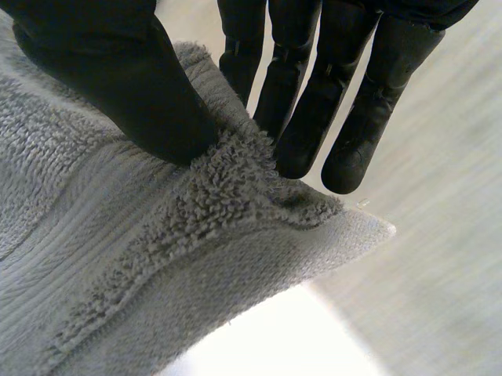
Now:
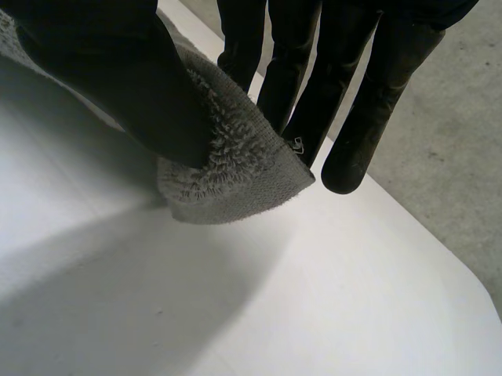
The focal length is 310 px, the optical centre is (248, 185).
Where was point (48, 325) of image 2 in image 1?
out of view
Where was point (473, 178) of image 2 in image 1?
out of view
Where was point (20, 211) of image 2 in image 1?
out of view
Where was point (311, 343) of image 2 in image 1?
out of view
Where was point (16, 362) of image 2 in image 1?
out of view
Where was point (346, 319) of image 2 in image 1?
out of view
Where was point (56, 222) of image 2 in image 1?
out of view
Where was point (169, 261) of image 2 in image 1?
out of view
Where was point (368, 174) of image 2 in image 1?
[376, 354]
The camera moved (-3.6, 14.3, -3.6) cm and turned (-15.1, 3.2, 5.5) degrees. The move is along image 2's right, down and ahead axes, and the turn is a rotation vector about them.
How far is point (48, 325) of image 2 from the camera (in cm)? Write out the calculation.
Match in image 1: out of view, so can't triangulate
Depth by eye ≈ 12.0 cm
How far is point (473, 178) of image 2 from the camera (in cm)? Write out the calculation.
Match in image 1: out of view, so can't triangulate
Depth by eye ≈ 54.8 cm
